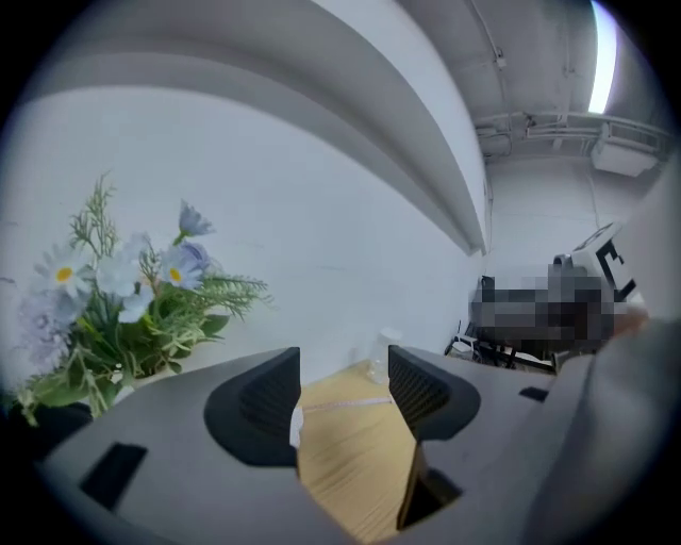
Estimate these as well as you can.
The distance between the lens and point (347, 359) is 43.7 centimetres.
From the viewpoint of this photo, the tape located at (346, 402) is 31.1 centimetres away.
Measured point to point, point (362, 212) and the tape located at (346, 402) are 47.7 centimetres apart.
The z-distance from the camera to point (362, 212) is 41.0 centimetres.
A string stretched from point (315, 127) to point (336, 266) would measure 32.9 centimetres.
Seen from the camera, point (217, 225) lies at a depth of 21.4 centimetres.
Point (336, 266) sits 37.9 centimetres from the camera.
